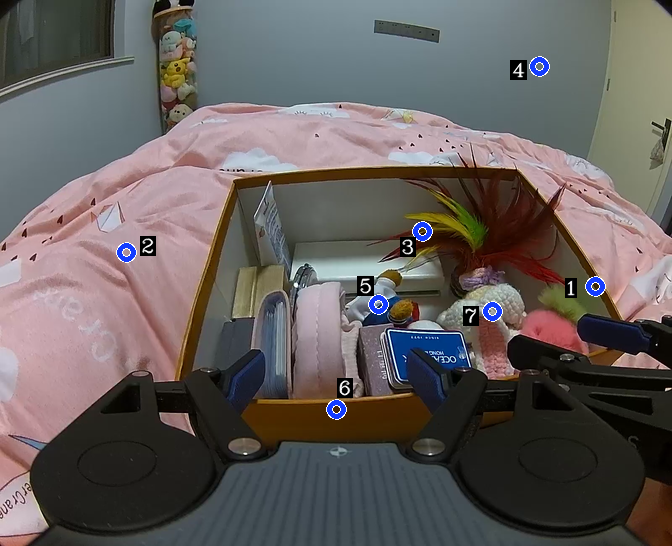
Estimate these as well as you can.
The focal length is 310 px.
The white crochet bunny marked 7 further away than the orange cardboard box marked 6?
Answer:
Yes.
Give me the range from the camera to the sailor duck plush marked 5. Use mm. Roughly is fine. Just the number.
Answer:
248
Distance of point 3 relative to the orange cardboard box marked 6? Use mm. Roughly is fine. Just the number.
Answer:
176
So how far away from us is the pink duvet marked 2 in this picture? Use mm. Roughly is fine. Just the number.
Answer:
219
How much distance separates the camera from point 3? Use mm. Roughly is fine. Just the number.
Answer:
262
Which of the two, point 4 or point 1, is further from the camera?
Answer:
point 4
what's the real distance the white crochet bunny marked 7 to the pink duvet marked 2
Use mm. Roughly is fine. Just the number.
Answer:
288
